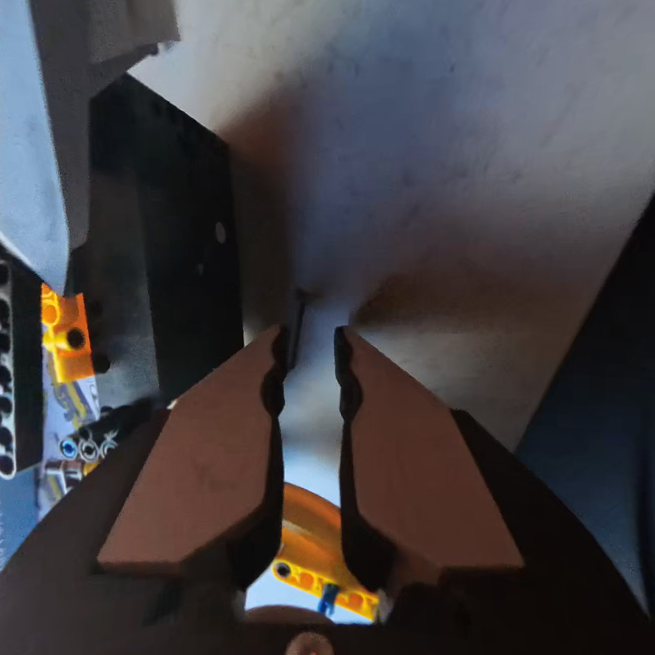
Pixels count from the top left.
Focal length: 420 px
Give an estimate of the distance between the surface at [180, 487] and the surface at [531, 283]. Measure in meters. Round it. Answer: 0.11
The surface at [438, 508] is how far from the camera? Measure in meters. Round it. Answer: 0.07
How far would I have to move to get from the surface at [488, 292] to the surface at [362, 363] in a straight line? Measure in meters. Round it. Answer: 0.05
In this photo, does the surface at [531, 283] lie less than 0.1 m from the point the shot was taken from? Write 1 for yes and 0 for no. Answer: 0
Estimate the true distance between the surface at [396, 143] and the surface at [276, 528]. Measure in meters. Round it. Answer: 0.12
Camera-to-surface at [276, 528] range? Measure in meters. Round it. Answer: 0.07
